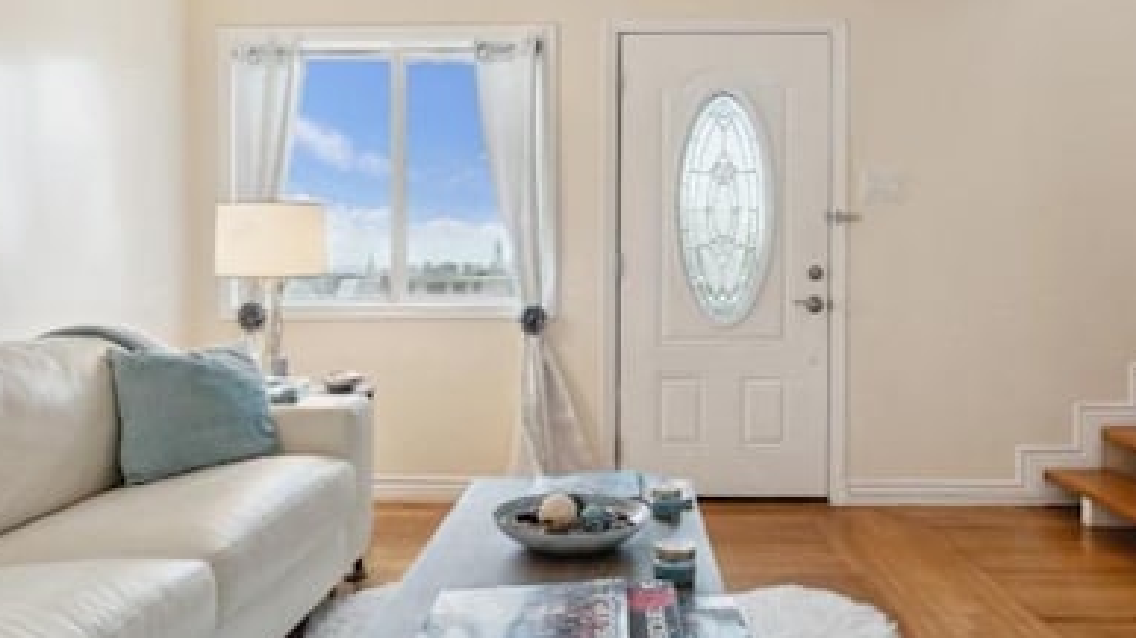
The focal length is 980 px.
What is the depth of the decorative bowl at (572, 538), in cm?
186.2
